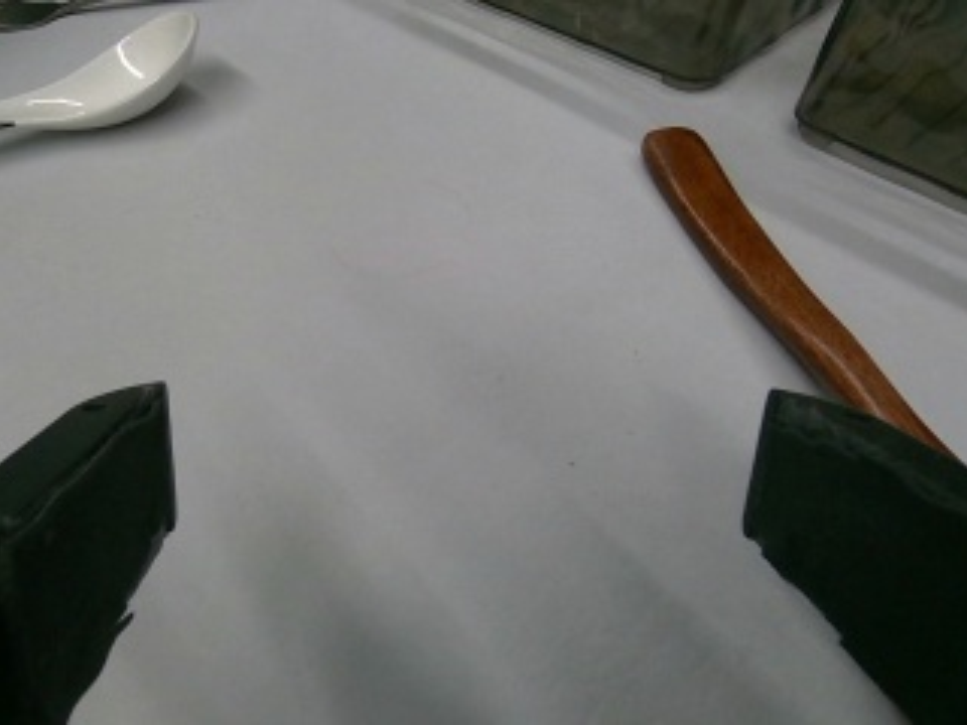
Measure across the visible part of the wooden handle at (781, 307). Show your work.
True size: about 1.2 cm
Endpoints: (764, 321), (807, 288)
Size in pixels = sqrt((807 - 764)^2 + (321 - 288)^2) = 54 px
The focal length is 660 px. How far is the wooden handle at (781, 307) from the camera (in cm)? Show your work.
Distance from the camera = focal length * true size / size in pixels = 660 * 1.2 / 54 = 14.7 cm
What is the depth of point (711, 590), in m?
0.113
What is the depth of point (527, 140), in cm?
19.3
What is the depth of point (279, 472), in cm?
13.7
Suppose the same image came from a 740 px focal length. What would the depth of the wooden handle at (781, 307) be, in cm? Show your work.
Distance from the camera = focal length * true size / size in pixels = 740 * 1.2 / 54 = 16.4 cm
